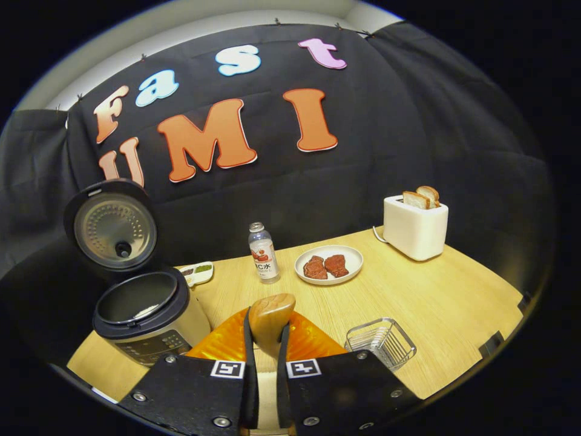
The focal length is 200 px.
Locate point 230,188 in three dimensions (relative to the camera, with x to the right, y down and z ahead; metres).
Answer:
(-0.223, -0.130, 0.700)

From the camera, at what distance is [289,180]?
2.364 feet

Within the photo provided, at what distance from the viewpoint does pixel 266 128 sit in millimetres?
652

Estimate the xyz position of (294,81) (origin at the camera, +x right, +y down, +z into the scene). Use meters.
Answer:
(0.041, -0.628, 0.603)

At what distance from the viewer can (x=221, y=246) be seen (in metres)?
0.763

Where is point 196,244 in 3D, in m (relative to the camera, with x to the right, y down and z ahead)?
(-0.394, 0.127, 0.747)

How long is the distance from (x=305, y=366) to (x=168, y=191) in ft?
2.661

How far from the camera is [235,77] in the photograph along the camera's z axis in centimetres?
56.6

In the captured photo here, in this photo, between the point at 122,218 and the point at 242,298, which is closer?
the point at 122,218

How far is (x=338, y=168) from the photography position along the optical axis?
727 mm

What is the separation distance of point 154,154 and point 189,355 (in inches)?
32.87

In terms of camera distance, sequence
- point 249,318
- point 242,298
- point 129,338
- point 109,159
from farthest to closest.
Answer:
point 109,159
point 242,298
point 129,338
point 249,318

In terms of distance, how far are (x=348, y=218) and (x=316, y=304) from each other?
0.485 m

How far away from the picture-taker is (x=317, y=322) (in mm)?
332

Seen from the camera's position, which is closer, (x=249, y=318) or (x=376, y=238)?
(x=249, y=318)

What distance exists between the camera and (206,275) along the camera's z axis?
0.595 m

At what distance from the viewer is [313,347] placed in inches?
3.23

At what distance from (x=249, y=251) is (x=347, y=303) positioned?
1.671ft

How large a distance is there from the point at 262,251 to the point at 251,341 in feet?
1.357

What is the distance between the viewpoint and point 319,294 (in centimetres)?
42.9

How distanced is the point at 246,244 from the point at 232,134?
19.68 inches

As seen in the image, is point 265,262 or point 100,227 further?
point 265,262

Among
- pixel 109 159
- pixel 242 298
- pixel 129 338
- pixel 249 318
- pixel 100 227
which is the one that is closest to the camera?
pixel 249 318
